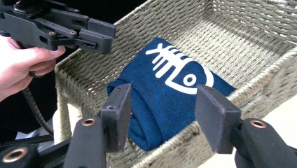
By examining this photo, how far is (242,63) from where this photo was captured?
27.6 cm

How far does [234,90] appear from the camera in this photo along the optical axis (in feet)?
0.687

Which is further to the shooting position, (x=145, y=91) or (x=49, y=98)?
(x=49, y=98)

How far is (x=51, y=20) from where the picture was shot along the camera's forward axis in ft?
0.684

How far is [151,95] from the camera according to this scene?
0.256m

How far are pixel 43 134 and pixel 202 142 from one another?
1.435 meters

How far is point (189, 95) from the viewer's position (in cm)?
23.1

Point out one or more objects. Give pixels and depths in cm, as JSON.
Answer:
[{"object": "cloth", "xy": [168, 91], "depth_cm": 24.8}]

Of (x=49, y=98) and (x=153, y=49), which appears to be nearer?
(x=153, y=49)

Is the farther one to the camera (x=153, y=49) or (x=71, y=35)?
(x=153, y=49)

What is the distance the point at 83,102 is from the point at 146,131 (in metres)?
0.156

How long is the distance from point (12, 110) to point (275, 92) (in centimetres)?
130.7

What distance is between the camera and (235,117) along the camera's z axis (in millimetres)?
69

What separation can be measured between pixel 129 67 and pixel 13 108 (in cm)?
106.1

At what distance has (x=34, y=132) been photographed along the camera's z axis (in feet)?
3.967

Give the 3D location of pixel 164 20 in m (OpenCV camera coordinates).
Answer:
(0.036, -0.144, 0.345)

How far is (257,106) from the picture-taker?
17.7cm

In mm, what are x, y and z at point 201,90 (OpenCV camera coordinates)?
(33, 4, 94)
